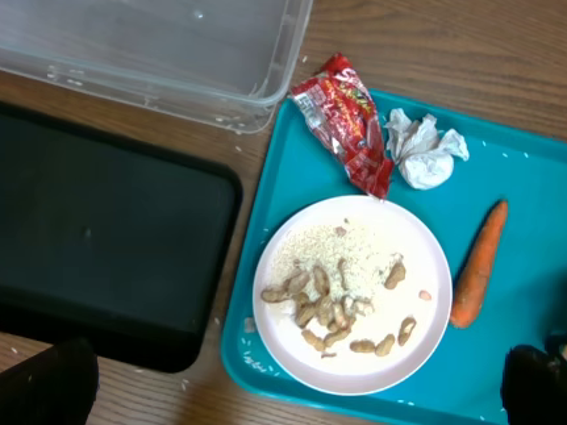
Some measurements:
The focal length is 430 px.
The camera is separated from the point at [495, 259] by four hundred sixteen millimetres.
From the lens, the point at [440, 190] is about four hundred thirteen millimetres away.
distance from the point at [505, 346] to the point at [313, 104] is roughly three hundred six millimetres
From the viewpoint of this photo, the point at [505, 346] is four hundred eighteen millimetres away.
